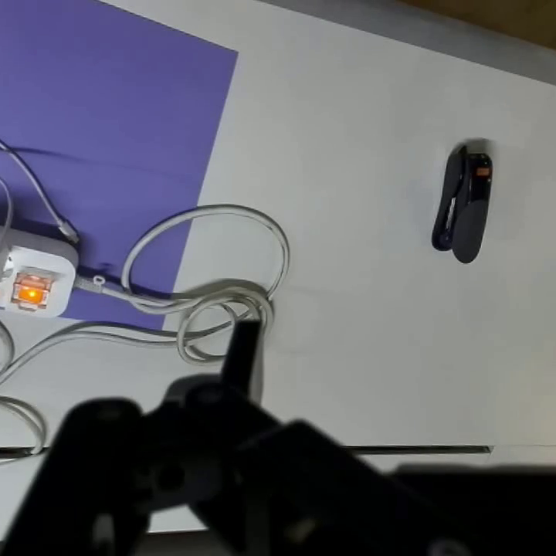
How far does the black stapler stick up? It stands 5.5 centimetres high.
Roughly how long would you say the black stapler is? About 13.4 centimetres, I think.
